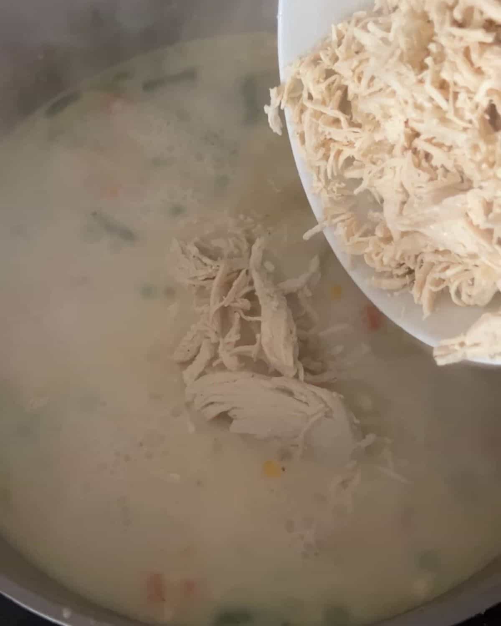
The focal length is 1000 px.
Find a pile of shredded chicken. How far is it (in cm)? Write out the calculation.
Location: (258, 348)
Endpoints: (198, 241), (340, 463)
Size in the image = √((340 - 198)² + (463 - 241)²) = 264 px
Real size ≈ 11.5 cm
Depth = focal length × real size / size in the image = 1000 × 11.5 / 264 = 43.6 cm
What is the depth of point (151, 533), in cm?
41.0
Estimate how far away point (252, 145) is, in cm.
50.0
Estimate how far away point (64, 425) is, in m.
0.430
